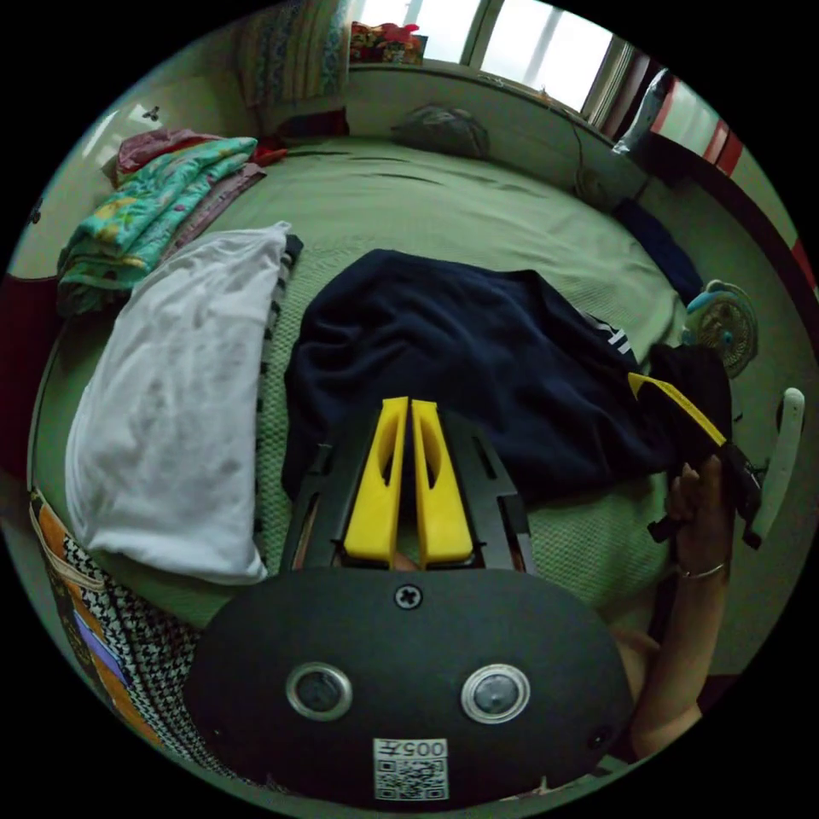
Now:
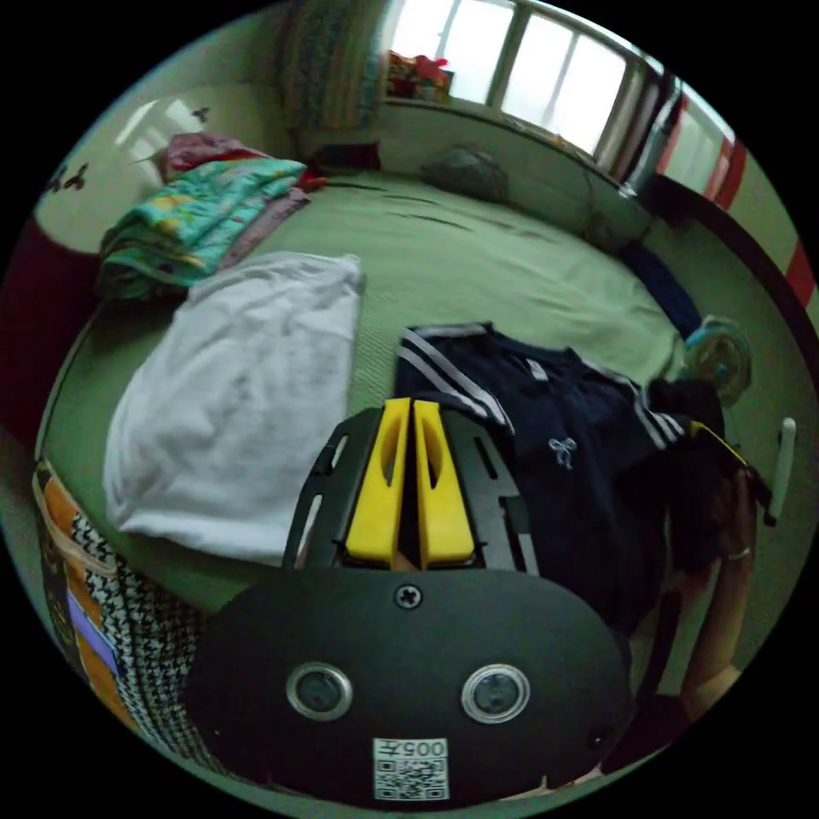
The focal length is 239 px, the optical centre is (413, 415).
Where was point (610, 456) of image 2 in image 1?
[607, 442]
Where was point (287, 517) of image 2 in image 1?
[213, 530]
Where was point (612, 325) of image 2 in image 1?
[609, 284]
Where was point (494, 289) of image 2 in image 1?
[463, 243]
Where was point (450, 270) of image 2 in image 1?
[409, 225]
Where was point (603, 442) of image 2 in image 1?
[599, 425]
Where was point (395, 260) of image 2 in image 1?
[344, 221]
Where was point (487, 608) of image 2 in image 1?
on the gripper
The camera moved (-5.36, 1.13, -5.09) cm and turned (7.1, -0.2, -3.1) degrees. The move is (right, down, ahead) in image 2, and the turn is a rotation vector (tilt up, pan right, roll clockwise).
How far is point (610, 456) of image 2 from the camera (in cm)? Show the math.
In image 1: (607, 442)
Lens distortion: too large to triangulate
Depth by eye: about 25.2 cm
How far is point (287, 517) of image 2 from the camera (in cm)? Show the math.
In image 1: (213, 530)
Lens distortion: too large to triangulate
Depth by eye: about 16.1 cm
